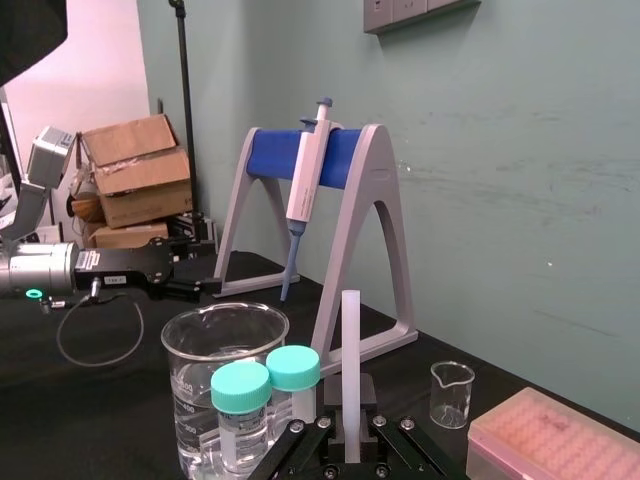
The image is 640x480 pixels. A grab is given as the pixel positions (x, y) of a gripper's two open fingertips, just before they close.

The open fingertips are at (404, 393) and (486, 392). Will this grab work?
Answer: Yes

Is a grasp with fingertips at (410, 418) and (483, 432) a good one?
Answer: No

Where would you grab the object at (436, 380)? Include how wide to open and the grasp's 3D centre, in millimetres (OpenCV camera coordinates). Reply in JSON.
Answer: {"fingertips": [[417, 392], [482, 407]], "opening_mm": 60, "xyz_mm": [119, 146, 373]}

